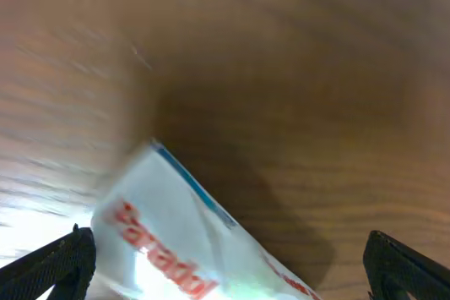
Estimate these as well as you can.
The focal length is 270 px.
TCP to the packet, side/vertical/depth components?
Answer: left: 0.7 inches, down: 0.3 inches and forward: 0.2 inches
